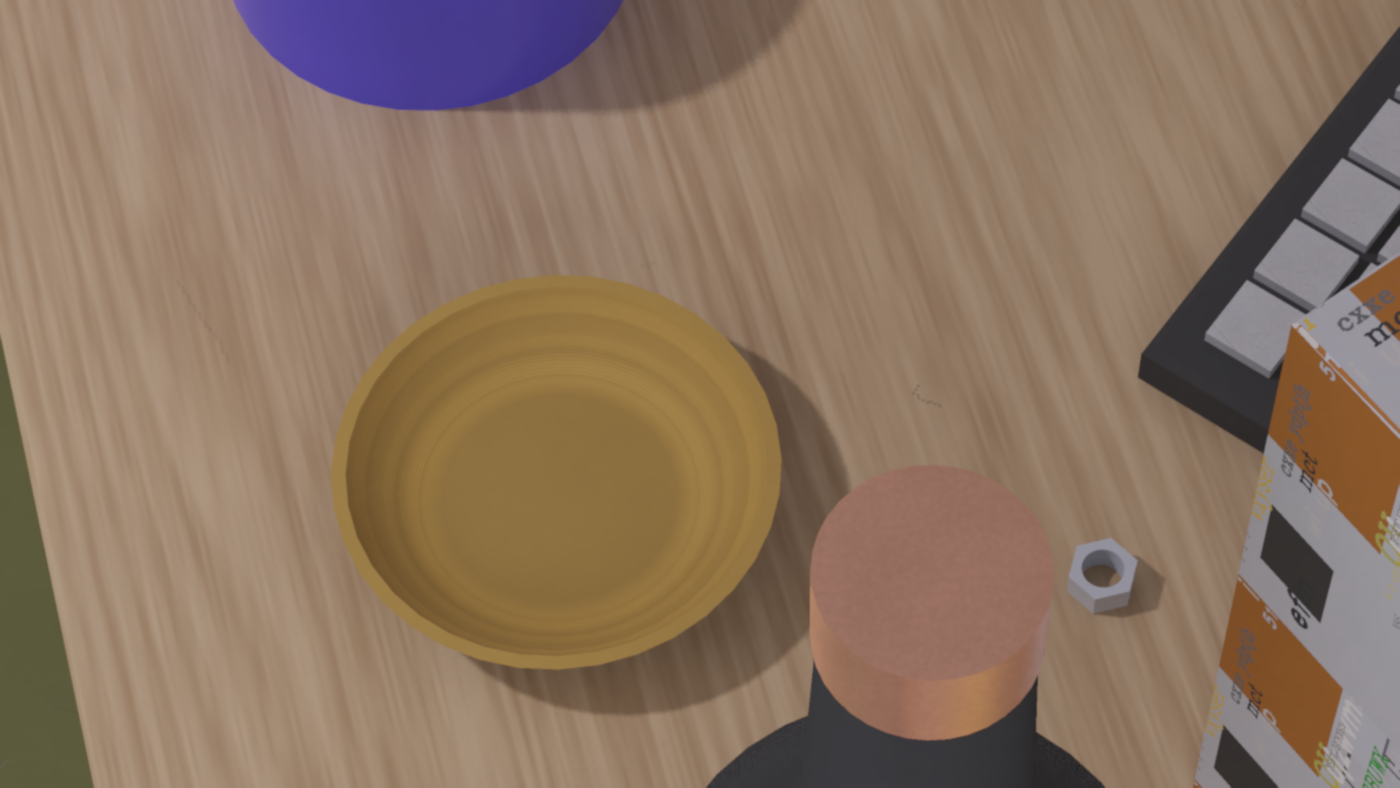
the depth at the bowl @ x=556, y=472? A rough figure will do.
~33 inches
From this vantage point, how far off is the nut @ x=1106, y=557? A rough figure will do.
~33 inches
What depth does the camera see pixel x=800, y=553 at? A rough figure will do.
~33 inches
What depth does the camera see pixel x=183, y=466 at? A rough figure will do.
~33 inches
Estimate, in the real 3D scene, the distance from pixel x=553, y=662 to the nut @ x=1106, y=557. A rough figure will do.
~5 inches
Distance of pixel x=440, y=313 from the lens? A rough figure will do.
~33 inches
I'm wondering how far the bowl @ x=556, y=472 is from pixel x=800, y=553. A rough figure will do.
~2 inches
